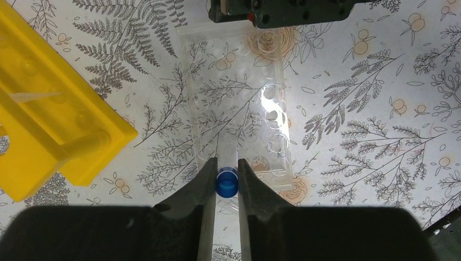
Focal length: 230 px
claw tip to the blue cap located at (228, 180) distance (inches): 0.8
